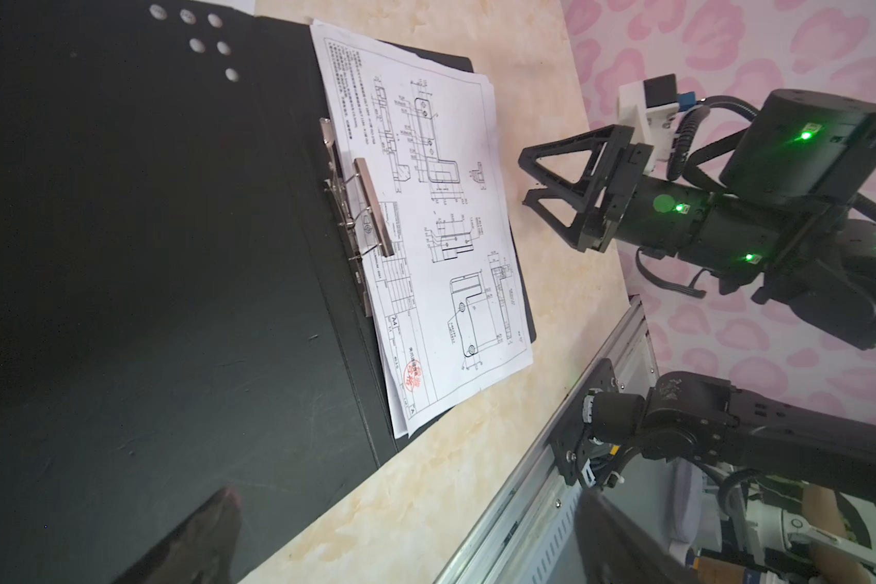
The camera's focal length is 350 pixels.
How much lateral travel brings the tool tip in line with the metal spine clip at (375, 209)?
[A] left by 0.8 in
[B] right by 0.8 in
A
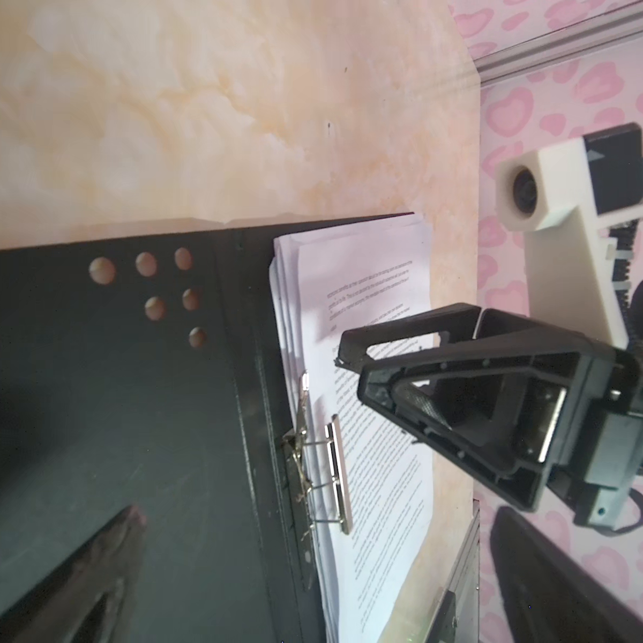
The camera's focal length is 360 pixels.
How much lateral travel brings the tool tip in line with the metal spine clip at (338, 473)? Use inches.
right by 0.6 in
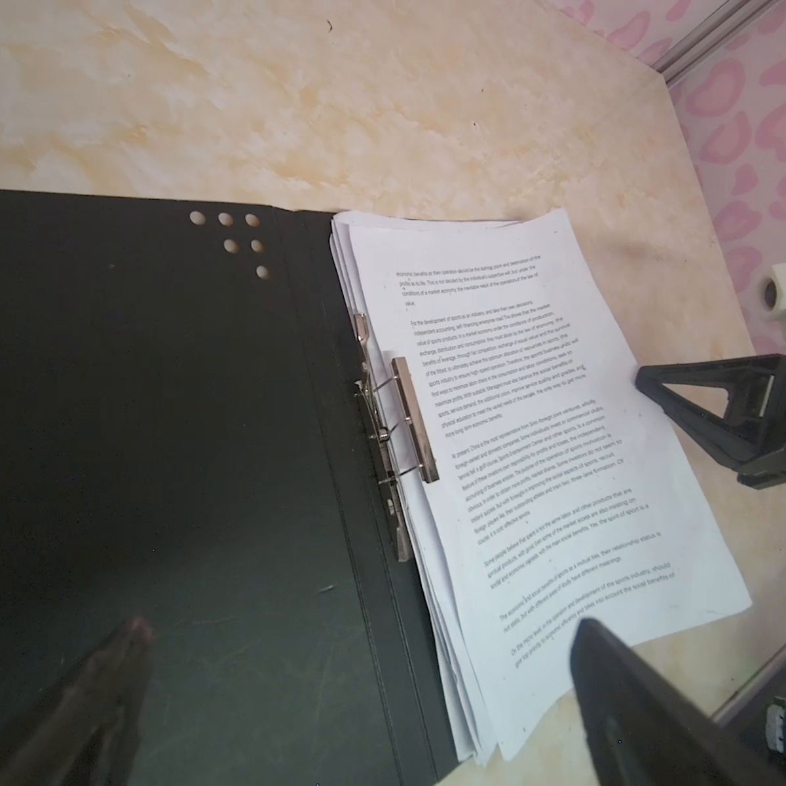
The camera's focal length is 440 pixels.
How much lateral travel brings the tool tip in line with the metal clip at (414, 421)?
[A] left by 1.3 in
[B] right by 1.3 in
B
